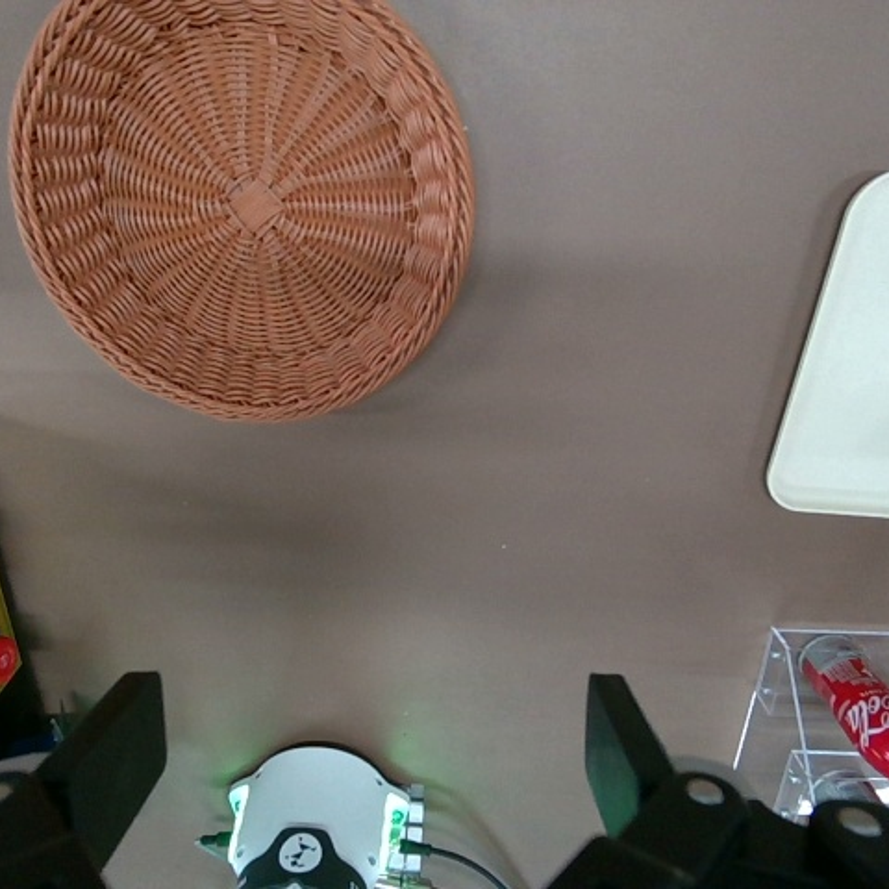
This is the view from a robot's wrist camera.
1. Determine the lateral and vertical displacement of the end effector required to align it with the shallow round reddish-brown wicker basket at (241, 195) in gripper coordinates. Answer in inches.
left 4.6, then up 6.8
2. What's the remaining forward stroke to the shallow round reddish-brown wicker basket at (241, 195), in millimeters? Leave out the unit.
359
